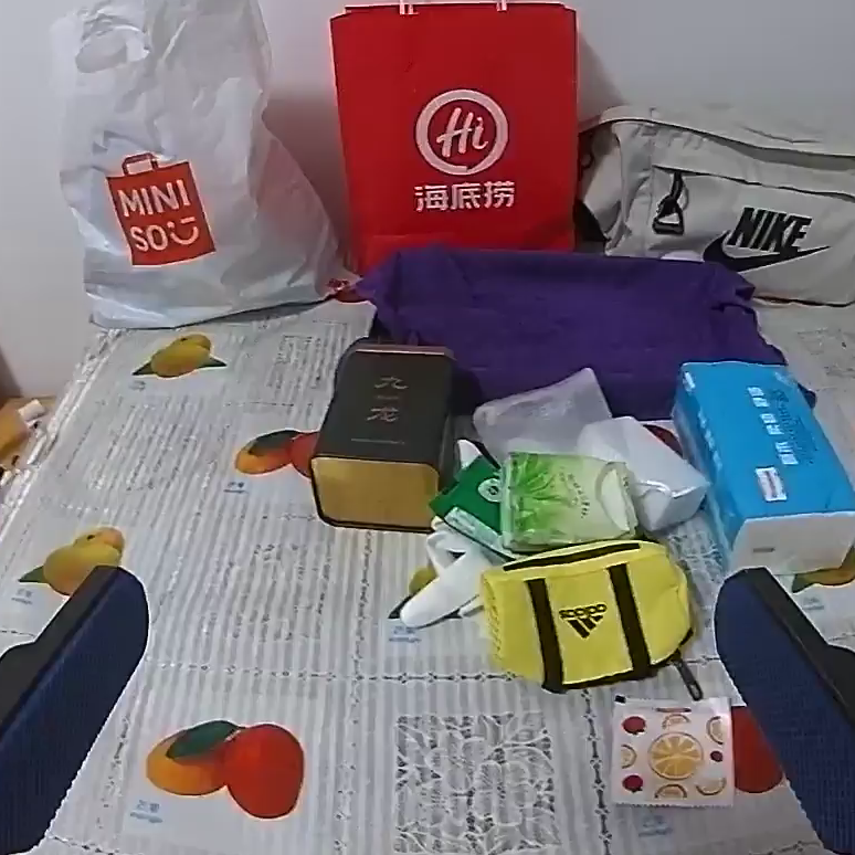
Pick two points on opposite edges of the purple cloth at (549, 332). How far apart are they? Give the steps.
Physical span ≈ 33.3 cm
Edges: (382, 324), (768, 343)
Span in pixels = √((768 − 382)² + (343 − 324)²) = 386 px
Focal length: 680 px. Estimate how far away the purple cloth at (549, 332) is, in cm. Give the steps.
Depth = focal length × physical span ÷ span in pixels = 680 × 33.3 ÷ 386 = 58.7 cm
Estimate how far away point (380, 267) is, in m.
0.638
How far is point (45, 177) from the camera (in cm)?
69.8
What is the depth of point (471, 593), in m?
0.366
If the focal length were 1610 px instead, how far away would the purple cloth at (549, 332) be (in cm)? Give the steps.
Depth = focal length × physical span ÷ span in pixels = 1610 × 33.3 ÷ 386 = 138.9 cm
